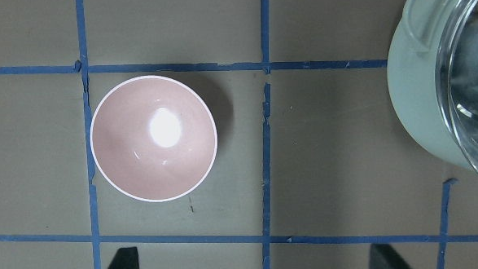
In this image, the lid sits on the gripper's right.
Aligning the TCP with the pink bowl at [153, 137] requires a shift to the left.
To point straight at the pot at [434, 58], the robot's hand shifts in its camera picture up.
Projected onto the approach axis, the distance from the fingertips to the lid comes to 281 millimetres.
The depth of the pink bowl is 498 millimetres.
